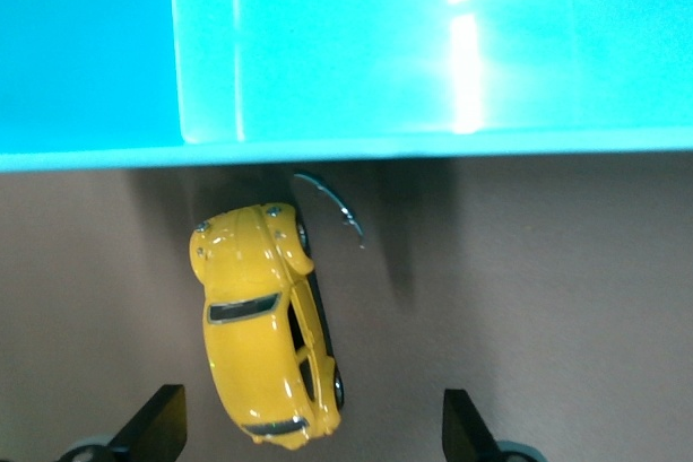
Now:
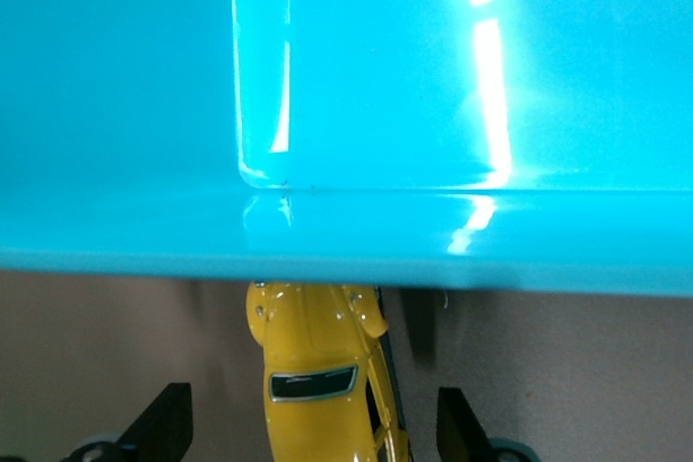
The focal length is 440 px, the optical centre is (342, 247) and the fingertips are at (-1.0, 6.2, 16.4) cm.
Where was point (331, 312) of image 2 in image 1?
[260, 250]
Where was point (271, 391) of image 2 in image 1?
[209, 317]
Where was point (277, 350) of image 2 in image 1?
[214, 284]
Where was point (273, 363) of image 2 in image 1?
[211, 295]
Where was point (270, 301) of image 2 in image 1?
[209, 243]
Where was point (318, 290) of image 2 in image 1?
[248, 234]
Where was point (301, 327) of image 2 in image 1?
[233, 263]
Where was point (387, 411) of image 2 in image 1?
[310, 334]
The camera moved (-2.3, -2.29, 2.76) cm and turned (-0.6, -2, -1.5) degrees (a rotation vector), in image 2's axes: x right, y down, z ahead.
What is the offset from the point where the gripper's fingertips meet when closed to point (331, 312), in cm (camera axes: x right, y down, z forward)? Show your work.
Same point in image 1: (260, 250)
Lens distortion: small
With the camera's turn undone = (260, 250) rotated by (0.6, 2, 1.5) degrees = (276, 243)
Parallax in y = 243 − 312 = -69 px
Pixels from centre = 243 − 247 = -4 px
Depth = (focal length × move down − pixels from centre × move ahead) / parallax = (440 × (-2.29) − (-4) × 2.76) / (-69) = (-1007.6 − (-11.04)) / (-69) = -996.56 / (-69) = 14.4 cm
Right of the camera = (x − centre x) × depth / focal length = (331 − 342) × 14.4 / 440 = -0.4 cm
Down from the camera = (y − centre y) × depth / focal length = (312 − 247) × 14.4 / 440 = 2.1 cm
From the fingertips = (right, down, depth) − fingertips = (-0.4, 2.1, 14.4) − (-1.0, 6.2, 16.4) = (0.6, -4.1, -2.0) cm
Between the fingers? no
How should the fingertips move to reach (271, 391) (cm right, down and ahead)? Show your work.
Same point in image 1: (209, 317)
Lens distortion: small
With the camera's turn undone = (209, 317) rotated by (0.6, 2, 1.5) degrees = (224, 308)
Parallax in y = 308 − 391 = -83 px
Pixels from centre = 308 − 247 = 61 px
Depth = (focal length × move down − pixels from centre × move ahead) / parallax = (440 × (-2.29) − 61 × 2.76) / (-83) = (-1007.6 − 168.36) / (-83) = -1175.96 / (-83) = 14.2 cm
Right of the camera = (x − centre x) × depth / focal length = (271 − 342) × 14.2 / 440 = -2.3 cm
Down from the camera = (y − centre y) × depth / focal length = (391 − 247) × 14.2 / 440 = 4.6 cm
From the fingertips = (right, down, depth) − fingertips = (-2.3, 4.6, 14.2) − (-1.0, 6.2, 16.4) = (-1.3, -1.6, -2.2) cm
Between the fingers? maybe
